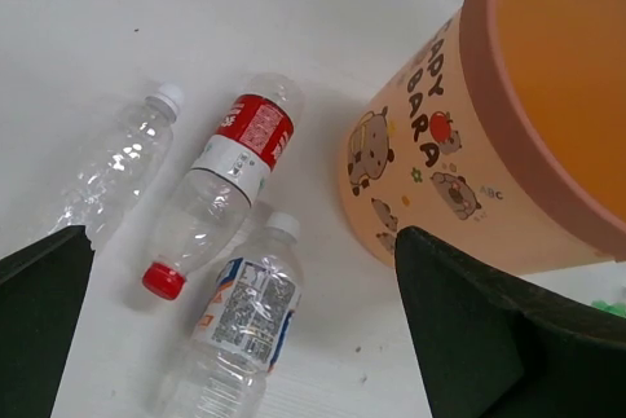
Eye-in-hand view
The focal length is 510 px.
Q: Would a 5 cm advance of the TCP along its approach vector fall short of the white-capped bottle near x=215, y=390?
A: No.
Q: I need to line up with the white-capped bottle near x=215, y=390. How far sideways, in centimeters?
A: 2.7 cm to the left.
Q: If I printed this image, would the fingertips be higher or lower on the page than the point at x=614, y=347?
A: Higher.
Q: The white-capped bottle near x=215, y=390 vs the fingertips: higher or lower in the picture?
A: Lower.
